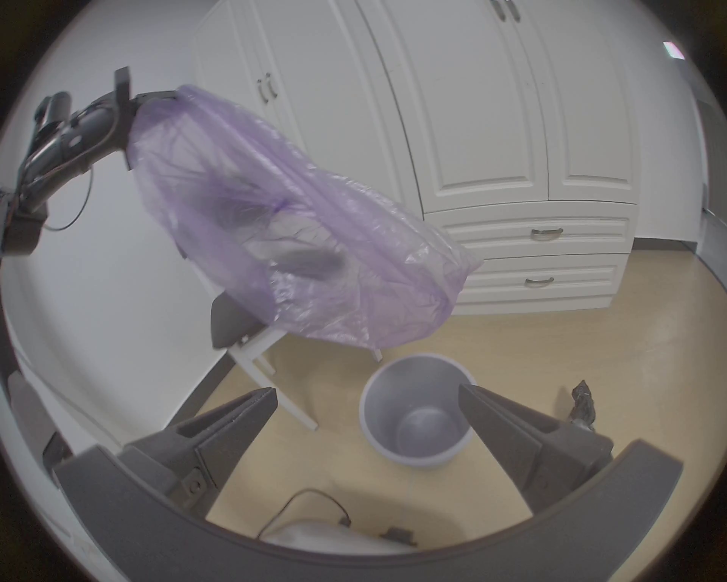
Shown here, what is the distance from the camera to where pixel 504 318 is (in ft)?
2.226

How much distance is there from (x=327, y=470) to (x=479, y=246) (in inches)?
32.47

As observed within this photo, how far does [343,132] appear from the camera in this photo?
1.663ft

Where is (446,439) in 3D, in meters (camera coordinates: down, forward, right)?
(0.387, 0.418, 0.218)

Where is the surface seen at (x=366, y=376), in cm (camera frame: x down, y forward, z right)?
(30.6, 68.3, 1.2)

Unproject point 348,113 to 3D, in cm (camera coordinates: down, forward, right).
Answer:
(-53.8, 46.4, -4.4)

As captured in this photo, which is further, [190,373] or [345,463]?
[190,373]

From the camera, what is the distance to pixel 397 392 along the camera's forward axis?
0.453 m

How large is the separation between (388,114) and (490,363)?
828 mm

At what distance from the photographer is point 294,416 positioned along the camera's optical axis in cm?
60.8

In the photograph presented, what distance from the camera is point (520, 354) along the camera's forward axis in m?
0.536

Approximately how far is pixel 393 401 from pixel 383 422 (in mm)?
58

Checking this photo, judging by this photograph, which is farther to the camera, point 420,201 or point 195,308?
point 195,308

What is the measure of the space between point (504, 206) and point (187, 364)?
1421 mm

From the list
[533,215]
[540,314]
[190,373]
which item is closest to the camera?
[533,215]

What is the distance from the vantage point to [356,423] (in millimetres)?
541

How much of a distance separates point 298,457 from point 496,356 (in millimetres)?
717

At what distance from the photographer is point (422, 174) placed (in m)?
0.518

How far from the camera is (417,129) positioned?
1.457 feet

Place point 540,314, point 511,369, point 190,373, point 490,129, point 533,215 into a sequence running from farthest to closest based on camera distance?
1. point 190,373
2. point 540,314
3. point 511,369
4. point 533,215
5. point 490,129

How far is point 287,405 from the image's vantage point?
0.463 meters

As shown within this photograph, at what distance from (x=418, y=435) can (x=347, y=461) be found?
21.4 cm

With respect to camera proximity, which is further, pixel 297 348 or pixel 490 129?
pixel 297 348
